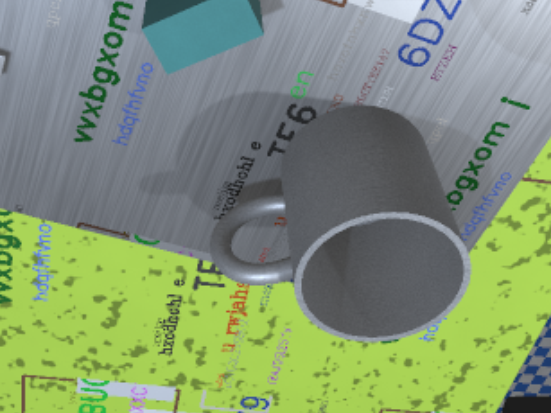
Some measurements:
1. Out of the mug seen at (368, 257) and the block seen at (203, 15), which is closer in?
the block
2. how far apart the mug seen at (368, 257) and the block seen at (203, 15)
about 155 mm
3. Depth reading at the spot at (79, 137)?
about 385 mm
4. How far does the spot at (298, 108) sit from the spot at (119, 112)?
about 86 mm
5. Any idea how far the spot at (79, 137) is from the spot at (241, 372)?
about 195 mm
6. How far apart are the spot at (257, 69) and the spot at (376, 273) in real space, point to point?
about 115 mm
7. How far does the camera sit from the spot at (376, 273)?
about 396 mm
